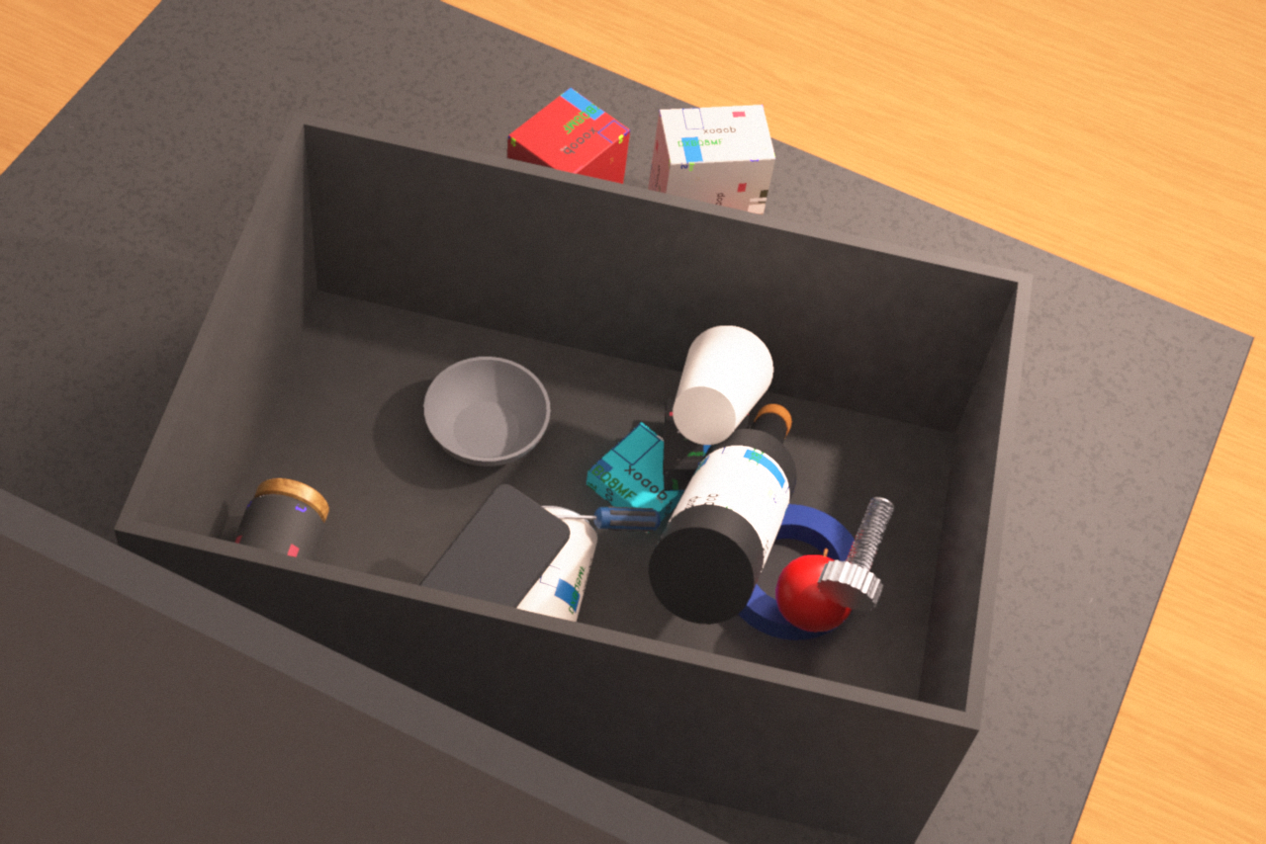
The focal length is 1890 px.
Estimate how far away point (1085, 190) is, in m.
2.847
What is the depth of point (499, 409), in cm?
162.3
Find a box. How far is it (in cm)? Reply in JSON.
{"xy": [634, 473], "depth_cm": 157.5}
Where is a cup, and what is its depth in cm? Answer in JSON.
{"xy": [720, 383], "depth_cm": 145.5}
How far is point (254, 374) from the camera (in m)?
1.526
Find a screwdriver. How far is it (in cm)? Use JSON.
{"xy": [622, 519], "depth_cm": 150.0}
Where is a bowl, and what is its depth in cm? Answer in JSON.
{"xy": [487, 410], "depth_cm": 162.1}
